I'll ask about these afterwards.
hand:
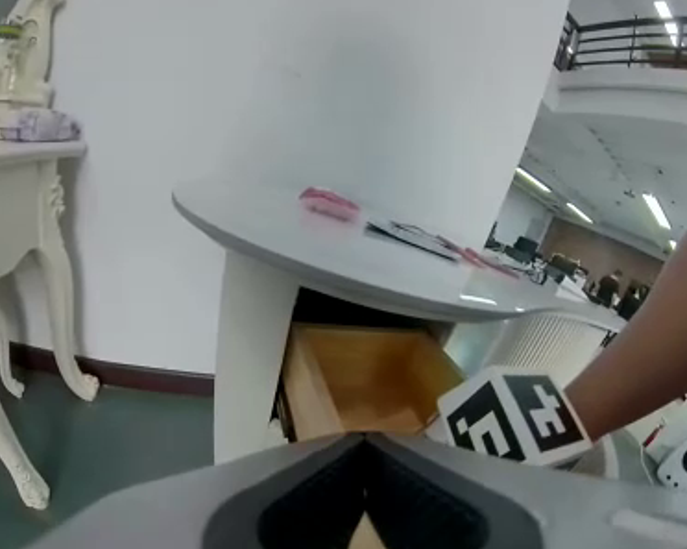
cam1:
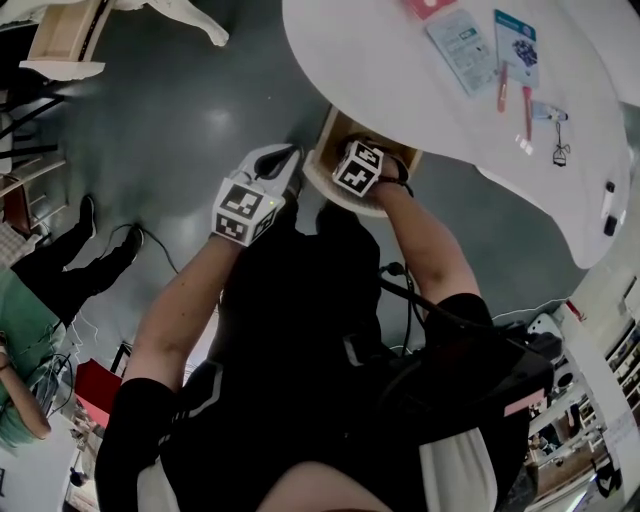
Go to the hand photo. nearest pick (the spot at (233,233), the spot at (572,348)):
the spot at (233,233)
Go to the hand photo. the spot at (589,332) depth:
0.592 metres
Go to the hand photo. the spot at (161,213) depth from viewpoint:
0.653 metres
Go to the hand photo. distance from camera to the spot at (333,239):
0.277 metres
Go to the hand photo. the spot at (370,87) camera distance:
0.656 metres
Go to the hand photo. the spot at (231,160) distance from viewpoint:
0.646 metres
